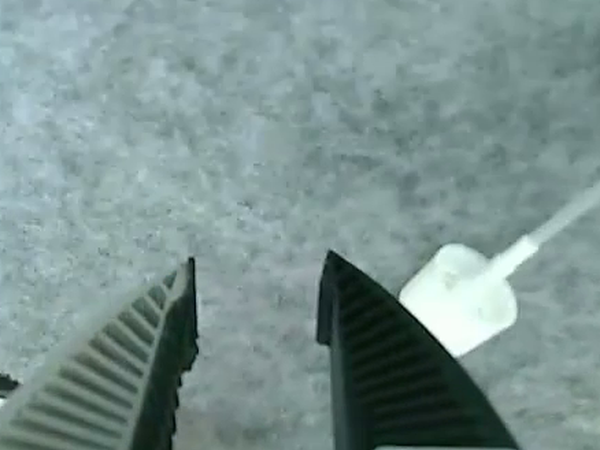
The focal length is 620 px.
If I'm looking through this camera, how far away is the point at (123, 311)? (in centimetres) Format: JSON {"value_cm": 11.1}
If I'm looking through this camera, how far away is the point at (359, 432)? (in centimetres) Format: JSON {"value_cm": 9.0}
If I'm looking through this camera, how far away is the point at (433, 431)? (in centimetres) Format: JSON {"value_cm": 8.8}
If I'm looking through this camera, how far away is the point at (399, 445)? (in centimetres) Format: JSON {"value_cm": 8.6}
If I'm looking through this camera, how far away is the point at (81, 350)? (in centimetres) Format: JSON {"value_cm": 9.9}
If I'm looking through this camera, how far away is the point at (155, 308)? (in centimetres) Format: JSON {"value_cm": 11.3}
